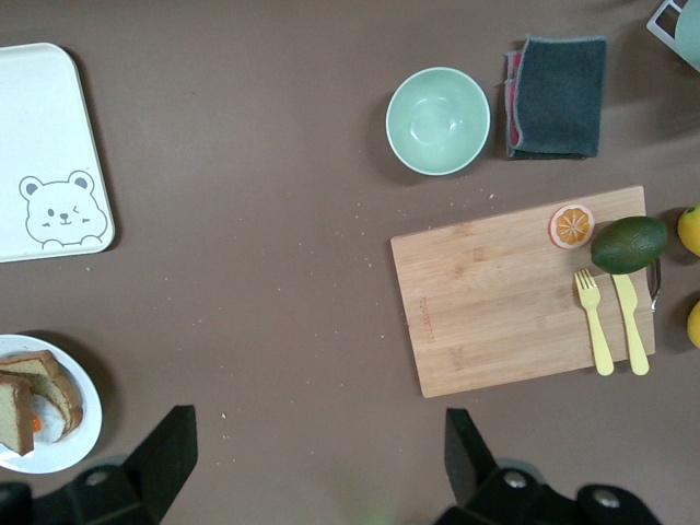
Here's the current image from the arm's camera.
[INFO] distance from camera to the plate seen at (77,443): 63 cm
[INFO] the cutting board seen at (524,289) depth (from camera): 57 cm
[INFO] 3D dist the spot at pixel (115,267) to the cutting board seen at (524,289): 57 cm
